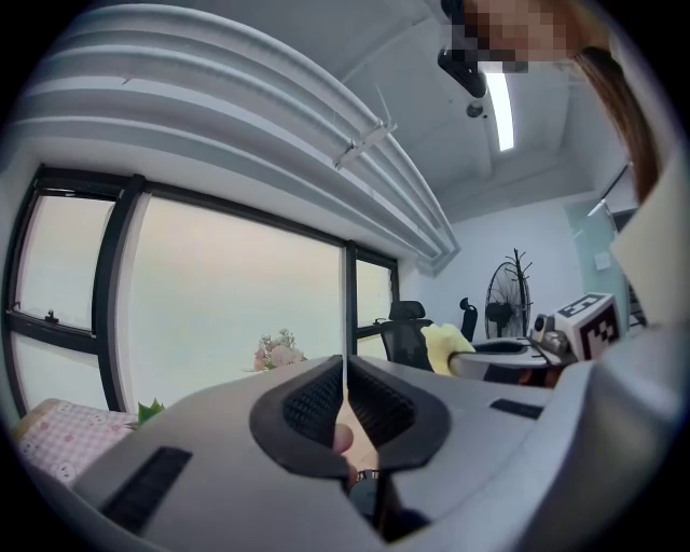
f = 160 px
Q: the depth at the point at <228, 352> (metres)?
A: 0.806 m.
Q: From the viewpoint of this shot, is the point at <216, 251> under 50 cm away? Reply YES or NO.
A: NO.
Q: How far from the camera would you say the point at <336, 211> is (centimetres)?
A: 111.7 cm.
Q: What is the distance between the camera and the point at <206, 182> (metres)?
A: 0.660 m.
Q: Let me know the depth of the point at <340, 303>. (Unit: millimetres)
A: 1486 mm.
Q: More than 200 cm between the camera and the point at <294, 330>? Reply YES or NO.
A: NO.
